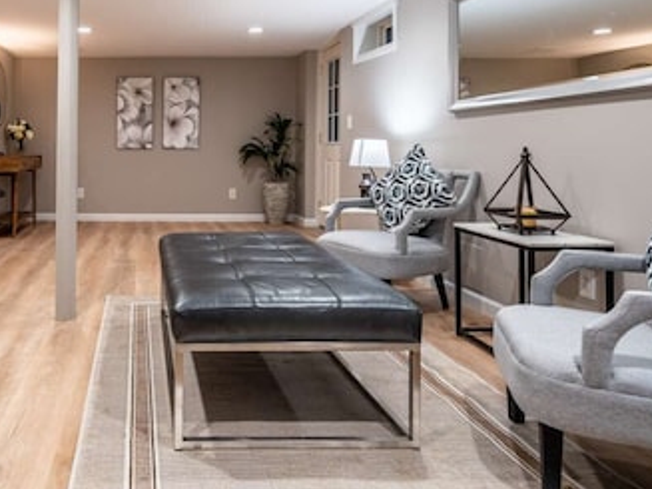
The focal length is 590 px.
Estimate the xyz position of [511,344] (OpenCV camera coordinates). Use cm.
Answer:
(51, 27, 183)

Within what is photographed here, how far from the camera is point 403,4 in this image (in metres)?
4.38

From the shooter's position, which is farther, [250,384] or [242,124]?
[242,124]

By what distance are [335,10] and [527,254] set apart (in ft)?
9.25

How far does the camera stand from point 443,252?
3.48 meters

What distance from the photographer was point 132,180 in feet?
23.7

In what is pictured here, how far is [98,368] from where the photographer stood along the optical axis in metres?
2.47

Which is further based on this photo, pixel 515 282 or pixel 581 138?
pixel 515 282

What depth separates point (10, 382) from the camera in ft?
7.43

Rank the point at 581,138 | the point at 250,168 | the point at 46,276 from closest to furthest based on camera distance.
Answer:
the point at 581,138 < the point at 46,276 < the point at 250,168

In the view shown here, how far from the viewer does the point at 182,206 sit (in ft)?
24.4

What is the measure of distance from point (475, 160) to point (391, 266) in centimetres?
88

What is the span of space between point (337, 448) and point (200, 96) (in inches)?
238

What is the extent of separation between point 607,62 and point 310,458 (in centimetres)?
203

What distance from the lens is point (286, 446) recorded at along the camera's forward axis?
1.94 m

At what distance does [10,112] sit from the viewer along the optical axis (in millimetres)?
6612

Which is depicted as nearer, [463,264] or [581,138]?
[581,138]

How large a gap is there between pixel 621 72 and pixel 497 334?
133 cm

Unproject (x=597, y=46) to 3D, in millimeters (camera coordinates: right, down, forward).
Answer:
(1154, -872, 2707)

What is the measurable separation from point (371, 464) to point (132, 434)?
76 centimetres

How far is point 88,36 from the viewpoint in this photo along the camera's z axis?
5.57 meters

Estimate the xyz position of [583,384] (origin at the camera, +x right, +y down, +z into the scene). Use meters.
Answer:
(0.61, 0.33, 1.61)

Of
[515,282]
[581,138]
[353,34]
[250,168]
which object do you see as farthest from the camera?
[250,168]
